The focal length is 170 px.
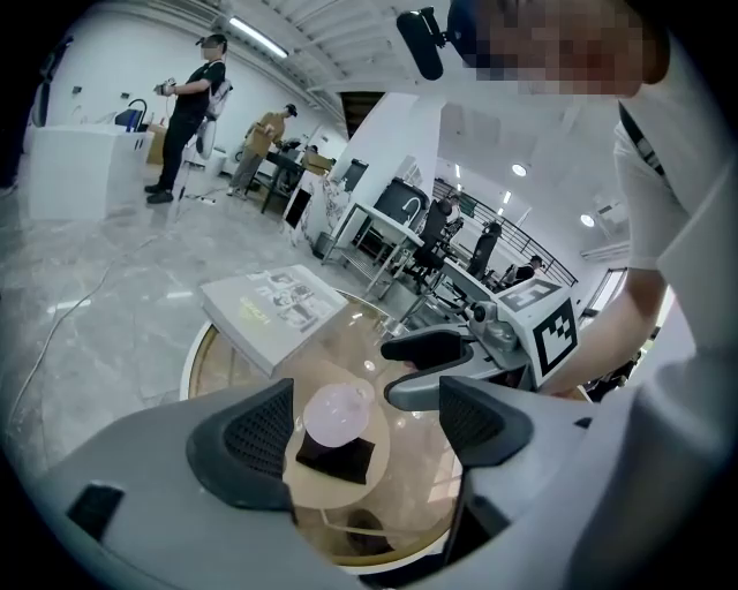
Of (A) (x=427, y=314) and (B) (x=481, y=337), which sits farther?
(A) (x=427, y=314)

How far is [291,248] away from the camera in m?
1.796

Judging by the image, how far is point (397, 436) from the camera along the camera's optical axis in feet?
1.603

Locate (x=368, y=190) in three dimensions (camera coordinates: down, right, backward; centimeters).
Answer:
(-124.1, -1.7, -189.3)

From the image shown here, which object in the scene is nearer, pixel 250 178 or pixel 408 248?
pixel 408 248

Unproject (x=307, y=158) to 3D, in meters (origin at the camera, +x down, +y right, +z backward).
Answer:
(-2.219, -1.016, -2.316)

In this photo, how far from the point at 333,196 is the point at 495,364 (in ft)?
6.823

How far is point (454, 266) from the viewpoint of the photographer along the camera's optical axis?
1268 millimetres

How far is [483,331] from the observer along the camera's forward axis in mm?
154

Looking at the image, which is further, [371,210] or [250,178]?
[250,178]

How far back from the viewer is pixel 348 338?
588 millimetres

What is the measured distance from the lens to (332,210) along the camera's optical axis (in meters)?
1.898

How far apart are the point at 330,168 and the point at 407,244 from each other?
2312 millimetres

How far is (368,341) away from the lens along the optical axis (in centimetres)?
57.7

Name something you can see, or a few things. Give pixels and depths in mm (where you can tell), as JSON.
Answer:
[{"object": "book", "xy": [275, 310], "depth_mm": 263}, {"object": "small container", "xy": [336, 414]}]

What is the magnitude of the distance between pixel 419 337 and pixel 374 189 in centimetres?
219.6

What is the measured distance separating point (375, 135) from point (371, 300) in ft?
8.072

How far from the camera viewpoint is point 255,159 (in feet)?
6.646
